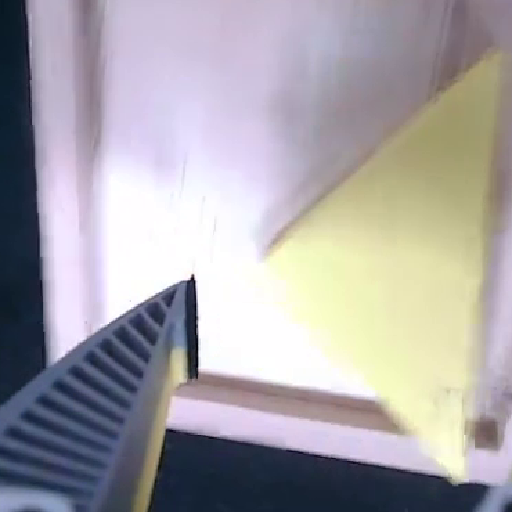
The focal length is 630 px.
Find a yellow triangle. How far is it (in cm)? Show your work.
Location: (378, 267)
Edge pixels: (274, 246), (485, 267)
Size in pixels = sqrt((485 - 274)^2 + (267 - 246)^2) = 212 px
Physical size ≈ 4.7 cm
Distance = focal length * physical size / size in pixels = 630 * 4.7 / 212 = 14.0 cm
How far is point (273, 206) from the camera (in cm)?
14.5
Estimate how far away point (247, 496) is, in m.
0.17
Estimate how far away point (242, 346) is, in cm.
15.8
